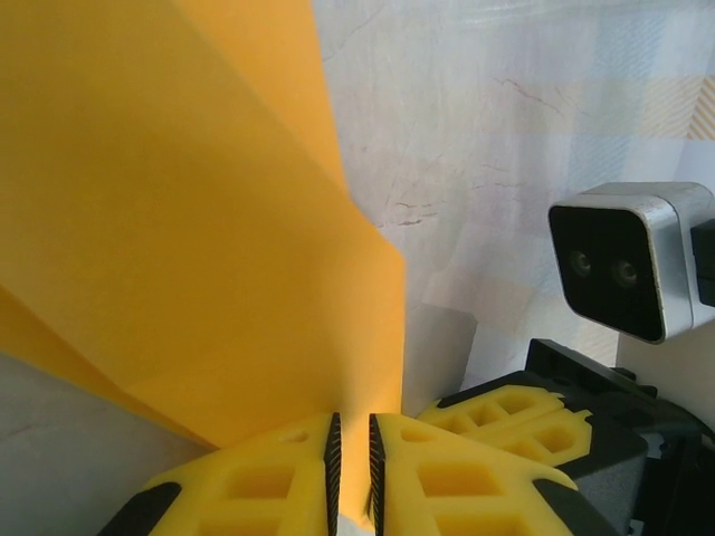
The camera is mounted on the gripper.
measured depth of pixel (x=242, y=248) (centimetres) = 7.2
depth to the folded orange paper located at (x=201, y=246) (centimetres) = 6.6
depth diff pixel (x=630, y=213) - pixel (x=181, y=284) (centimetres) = 5.0
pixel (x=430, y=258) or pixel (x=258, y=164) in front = pixel (x=258, y=164)
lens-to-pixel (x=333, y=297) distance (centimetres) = 9.2
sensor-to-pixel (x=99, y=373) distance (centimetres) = 6.0
